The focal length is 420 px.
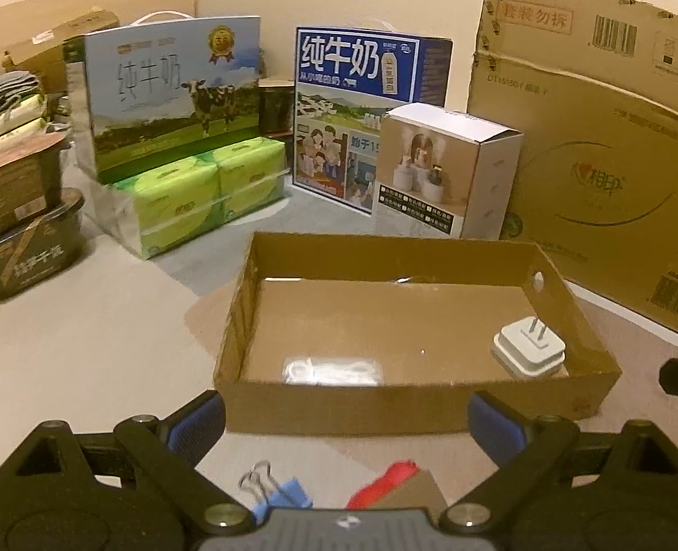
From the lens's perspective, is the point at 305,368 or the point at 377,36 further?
the point at 377,36

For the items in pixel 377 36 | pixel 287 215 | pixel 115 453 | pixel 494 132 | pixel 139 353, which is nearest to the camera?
pixel 115 453

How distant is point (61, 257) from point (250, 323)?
0.299 m

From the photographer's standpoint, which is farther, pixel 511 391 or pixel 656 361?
pixel 656 361

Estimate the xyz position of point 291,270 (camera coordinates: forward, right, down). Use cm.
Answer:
(46.7, -5.4, -0.6)

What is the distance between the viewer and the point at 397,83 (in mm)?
504

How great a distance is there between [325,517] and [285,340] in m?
0.340

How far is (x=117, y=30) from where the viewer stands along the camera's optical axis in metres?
0.380

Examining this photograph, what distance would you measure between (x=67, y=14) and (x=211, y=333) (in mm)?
1476

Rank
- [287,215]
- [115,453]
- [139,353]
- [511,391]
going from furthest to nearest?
[287,215] > [139,353] > [511,391] > [115,453]

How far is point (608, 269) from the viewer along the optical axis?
470 millimetres

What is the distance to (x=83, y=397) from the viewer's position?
12.31 inches

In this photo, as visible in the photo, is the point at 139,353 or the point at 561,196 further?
the point at 561,196

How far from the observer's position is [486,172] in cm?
43.1

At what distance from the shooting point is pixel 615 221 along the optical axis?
439 mm

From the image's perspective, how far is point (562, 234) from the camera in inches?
19.61

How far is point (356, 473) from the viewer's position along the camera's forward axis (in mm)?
282

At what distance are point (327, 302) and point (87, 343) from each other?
0.861 ft

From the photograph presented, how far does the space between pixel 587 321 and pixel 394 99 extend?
0.368 meters

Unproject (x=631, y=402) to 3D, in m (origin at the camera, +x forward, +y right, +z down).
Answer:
(0.338, 0.303, 0.128)

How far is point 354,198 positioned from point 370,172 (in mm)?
56

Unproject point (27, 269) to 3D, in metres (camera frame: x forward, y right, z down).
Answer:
(0.422, -0.399, -0.013)

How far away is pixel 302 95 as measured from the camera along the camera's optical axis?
2.010 feet
